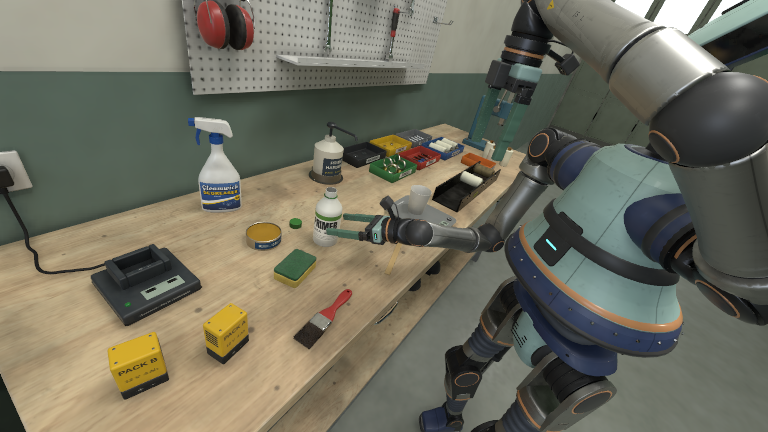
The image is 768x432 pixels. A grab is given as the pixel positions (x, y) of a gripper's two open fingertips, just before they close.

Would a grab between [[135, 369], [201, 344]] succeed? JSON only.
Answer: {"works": false, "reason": "finger_hits_object"}

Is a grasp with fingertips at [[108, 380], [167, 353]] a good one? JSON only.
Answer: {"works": true}

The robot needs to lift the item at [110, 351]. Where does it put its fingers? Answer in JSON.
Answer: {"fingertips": [[103, 371], [170, 352]]}

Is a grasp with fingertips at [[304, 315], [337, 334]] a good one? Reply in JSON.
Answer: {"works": true}

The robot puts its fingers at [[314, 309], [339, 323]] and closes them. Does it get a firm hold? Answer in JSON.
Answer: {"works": true}

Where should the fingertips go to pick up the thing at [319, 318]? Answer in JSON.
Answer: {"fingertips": [[317, 310], [338, 322]]}

